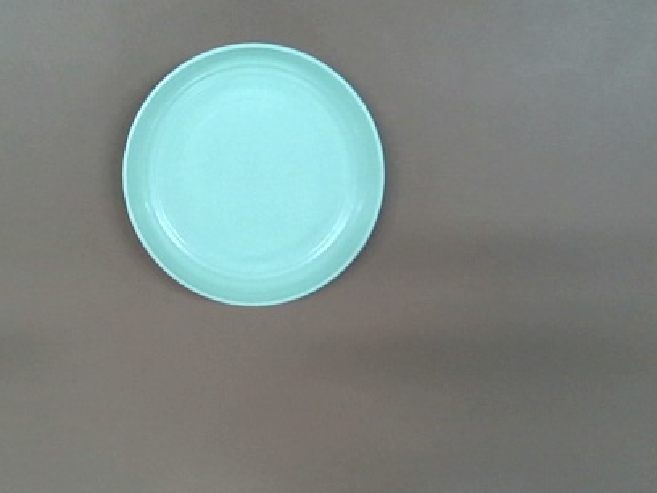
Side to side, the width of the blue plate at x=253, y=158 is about 199 millimetres.
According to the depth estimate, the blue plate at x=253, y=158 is 486 millimetres from the camera.
